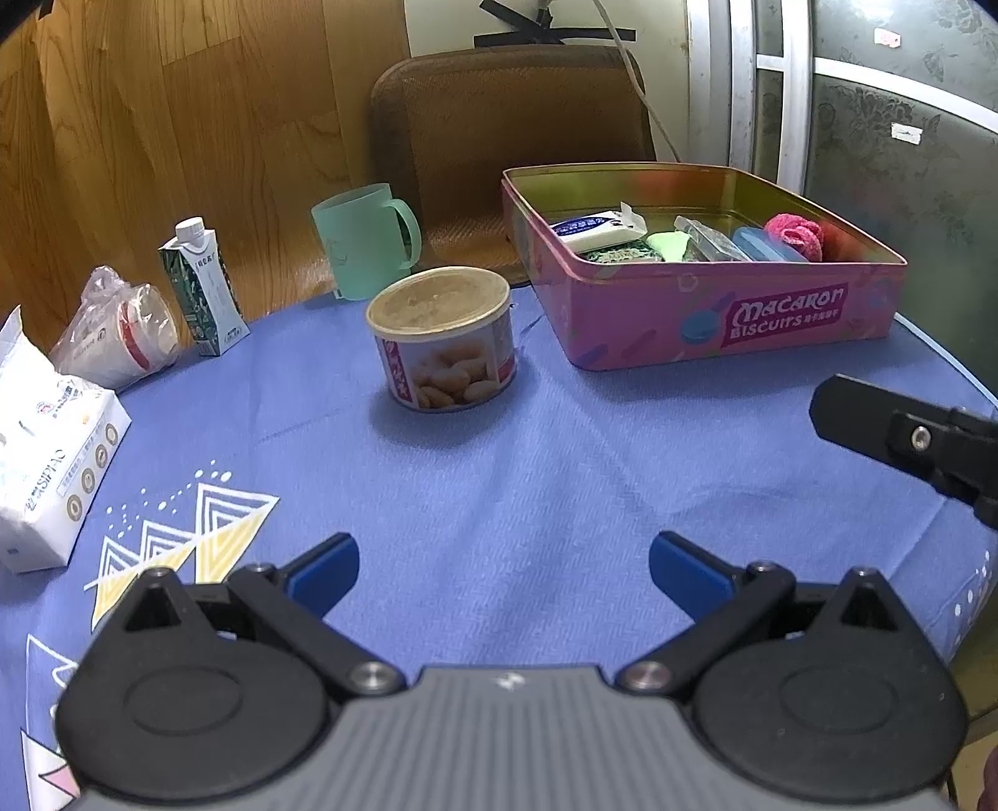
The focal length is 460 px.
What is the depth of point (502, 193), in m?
0.434
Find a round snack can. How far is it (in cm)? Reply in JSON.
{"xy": [446, 335], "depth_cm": 22.4}
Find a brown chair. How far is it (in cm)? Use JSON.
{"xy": [512, 143], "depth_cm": 44.3}
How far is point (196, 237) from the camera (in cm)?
30.4
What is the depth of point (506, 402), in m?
0.253
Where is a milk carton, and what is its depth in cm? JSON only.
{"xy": [202, 291], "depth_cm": 32.6}
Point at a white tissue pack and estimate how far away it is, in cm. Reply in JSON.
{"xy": [596, 231], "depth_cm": 35.4}
